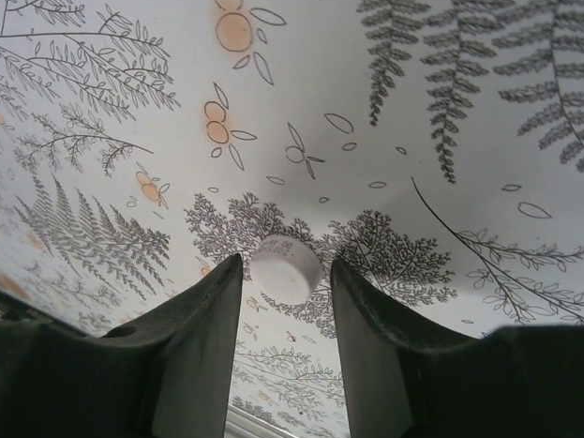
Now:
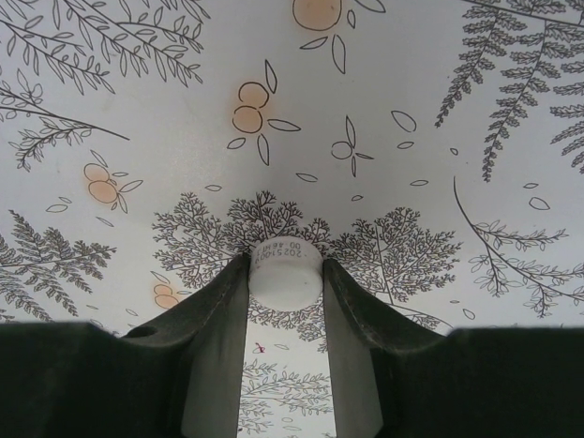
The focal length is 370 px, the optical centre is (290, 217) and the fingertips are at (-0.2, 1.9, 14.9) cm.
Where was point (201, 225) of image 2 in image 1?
[214, 220]
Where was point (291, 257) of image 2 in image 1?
[280, 255]
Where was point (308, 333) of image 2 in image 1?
[327, 330]
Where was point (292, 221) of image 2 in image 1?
[277, 220]
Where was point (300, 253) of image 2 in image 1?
[287, 252]
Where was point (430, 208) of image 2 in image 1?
[399, 212]
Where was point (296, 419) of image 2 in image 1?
[345, 416]
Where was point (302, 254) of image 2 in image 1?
[289, 253]
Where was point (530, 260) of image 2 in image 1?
[550, 282]
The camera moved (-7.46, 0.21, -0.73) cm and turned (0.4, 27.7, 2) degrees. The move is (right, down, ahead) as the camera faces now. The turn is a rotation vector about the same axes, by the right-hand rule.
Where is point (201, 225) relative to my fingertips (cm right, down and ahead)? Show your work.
In image 1: (214, 220)
Lens distortion: small
With the camera's turn undone = (214, 220) rotated by (-0.4, -27.7, -2) degrees = (-13, 231)
Parallax in x = -13 - 201 = -214 px
Pixels from centre = -13 - 290 = -303 px
Depth = (focal length * move right - pixels from centre * move ahead) / parallax = (370 * (-7.46) - (-303) * (-0.73)) / (-214) = (-2760.2 - 221.19) / (-214) = -2981.39 / (-214) = 13.9 cm
Right of the camera = (x - centre x) * depth / focal length = (201 - 290) * 13.9 / 370 = -3.3 cm
Down from the camera = (y - centre y) * depth / focal length = (225 - 217) * 13.9 / 370 = 0.3 cm
From the fingertips = (right, down, depth) - fingertips = (-3.3, 0.3, 13.9) - (-0.2, 1.9, 14.9) = (-3.1, -1.6, -1.0) cm
Between the fingers? no
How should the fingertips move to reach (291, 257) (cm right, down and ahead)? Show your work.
In image 1: (280, 255)
Lens distortion: small
With the camera's turn undone = (280, 255) rotated by (-0.4, -27.7, -2) degrees = (84, 267)
Parallax in x = 84 - 291 = -207 px
Pixels from centre = 84 - 290 = -206 px
Depth = (focal length * move right - pixels from centre * move ahead) / parallax = (370 * (-7.46) - (-206) * (-0.73)) / (-207) = (-2760.2 - 150.38) / (-207) = -2910.58 / (-207) = 14.1 cm
Right of the camera = (x - centre x) * depth / focal length = (291 - 290) * 14.1 / 370 = 0.0 cm
Down from the camera = (y - centre y) * depth / focal length = (257 - 217) * 14.1 / 370 = 1.5 cm
From the fingertips = (right, down, depth) - fingertips = (0.0, 1.5, 14.1) - (-0.2, 1.9, 14.9) = (0.2, -0.4, -0.8) cm
Between the fingers? yes
